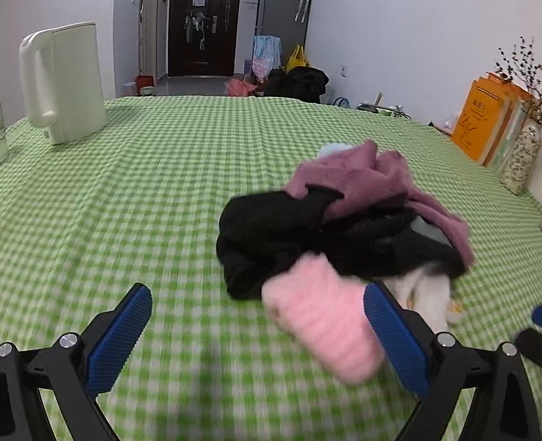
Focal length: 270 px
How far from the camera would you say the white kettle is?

About 11.0 inches.

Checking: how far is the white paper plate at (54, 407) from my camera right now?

I can't tell, because I don't see any white paper plate.

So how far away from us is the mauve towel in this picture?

About 7.7 inches.

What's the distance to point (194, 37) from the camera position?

About 137.6 inches.

